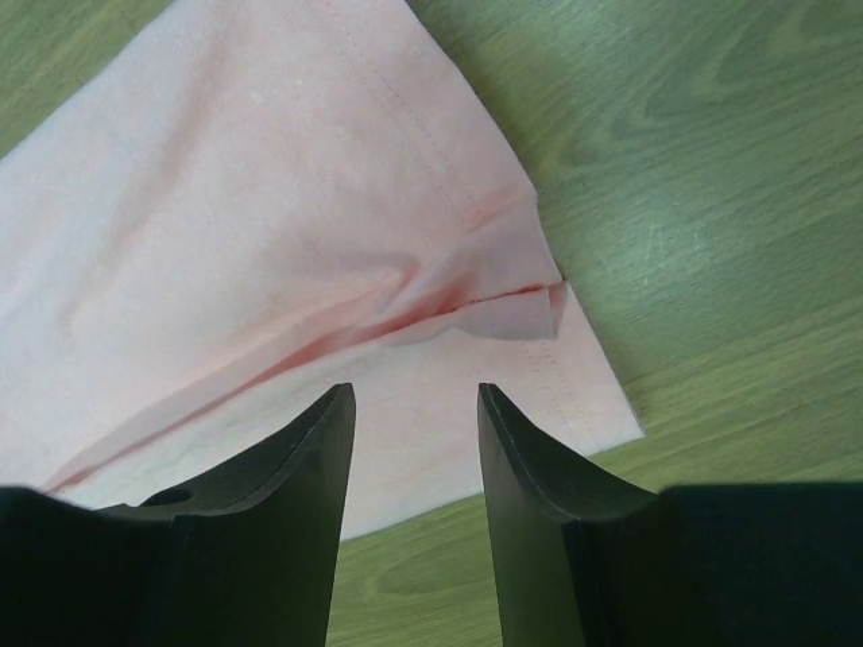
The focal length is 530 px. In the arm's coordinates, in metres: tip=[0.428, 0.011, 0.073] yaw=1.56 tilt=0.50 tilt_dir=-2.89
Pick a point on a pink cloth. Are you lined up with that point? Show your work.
Pink cloth: at (277, 208)
Spot straight below the gripper: (439, 322)
Offset right in the picture ~ -0.057 m
Offset up in the picture ~ 0.042 m
Picture right, in the arm's axes = (cos(yaw), sin(yaw)) = (cos(1.56), sin(1.56)) = (0.011, 1.000)
Picture up, in the arm's axes = (-sin(yaw), cos(yaw)) = (-1.000, 0.011)
Move = offset right * picture right + offset up * picture up = -0.057 * (0.011, 1.000) + 0.042 * (-1.000, 0.011) = (-0.043, -0.057) m
Target = tip + move = (0.428, 0.011) + (-0.043, -0.057) = (0.385, -0.046) m
Length of the move = sqrt((-0.043)**2 + (-0.057)**2) = 0.071 m
Lined up (within 0.02 m)? 0.071 >= 0.02, so no
